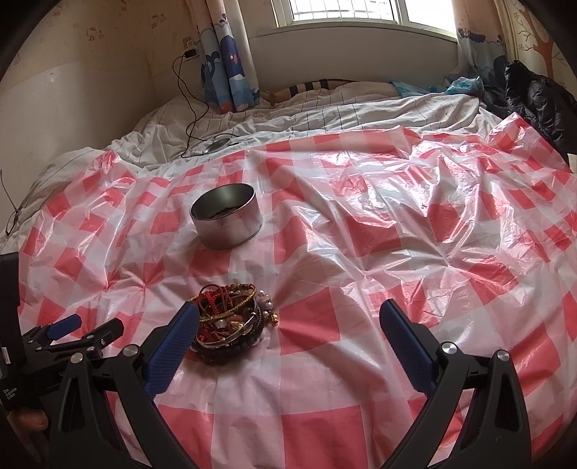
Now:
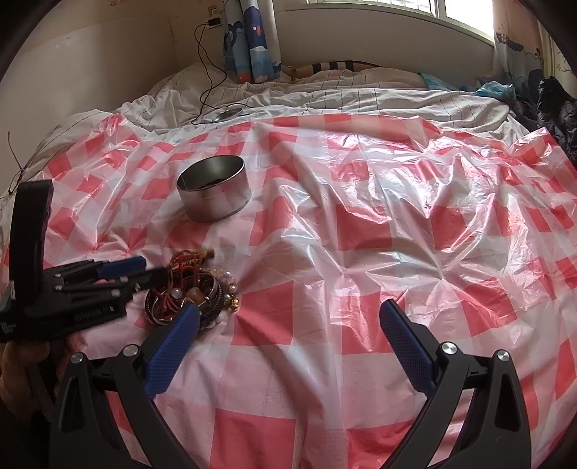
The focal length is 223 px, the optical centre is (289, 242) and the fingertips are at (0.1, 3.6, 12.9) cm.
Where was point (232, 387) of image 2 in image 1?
[295, 390]
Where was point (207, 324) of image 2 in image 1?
[254, 341]
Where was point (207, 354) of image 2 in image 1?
[259, 368]
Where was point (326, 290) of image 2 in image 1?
[359, 289]
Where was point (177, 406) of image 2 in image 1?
[241, 423]
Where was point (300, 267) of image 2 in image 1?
[332, 274]
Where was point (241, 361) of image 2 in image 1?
[296, 367]
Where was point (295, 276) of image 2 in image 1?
[329, 282]
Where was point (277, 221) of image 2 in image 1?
[298, 238]
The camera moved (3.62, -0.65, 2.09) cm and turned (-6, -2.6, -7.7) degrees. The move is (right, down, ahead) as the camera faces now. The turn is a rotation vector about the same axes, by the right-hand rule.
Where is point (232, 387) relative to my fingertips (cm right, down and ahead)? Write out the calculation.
Same point in image 1: (295, 390)
Lens distortion: too large to triangulate
Depth by eye ≈ 12.9 cm
Right of the camera ≈ -4.1 cm
Down from the camera ≈ 10.3 cm
Offset = (right, down, depth) - fingertips = (-4.1, 10.3, 12.9) - (0.1, 3.6, 12.9) = (-4.2, 6.7, 0.0) cm
Between the fingers? no
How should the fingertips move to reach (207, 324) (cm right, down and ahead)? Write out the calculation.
Same point in image 1: (254, 341)
Lens distortion: too large to triangulate
Depth by eye ≈ 16.7 cm
Right of the camera ≈ -6.8 cm
Down from the camera ≈ 6.8 cm
Offset = (right, down, depth) - fingertips = (-6.8, 6.8, 16.7) - (0.1, 3.6, 12.9) = (-6.9, 3.2, 3.8) cm
Between the fingers? no
